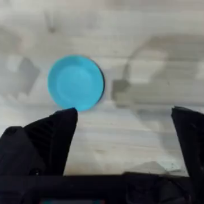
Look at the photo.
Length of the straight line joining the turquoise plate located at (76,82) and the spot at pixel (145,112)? approx. 153 mm
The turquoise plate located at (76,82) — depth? approx. 427 mm
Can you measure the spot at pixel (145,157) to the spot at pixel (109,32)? approx. 268 mm
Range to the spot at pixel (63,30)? approx. 414 mm
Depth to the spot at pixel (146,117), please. approx. 417 mm
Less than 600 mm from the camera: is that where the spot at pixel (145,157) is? yes
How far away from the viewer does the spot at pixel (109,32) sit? approx. 398 mm
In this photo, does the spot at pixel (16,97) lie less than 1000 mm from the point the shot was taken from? yes
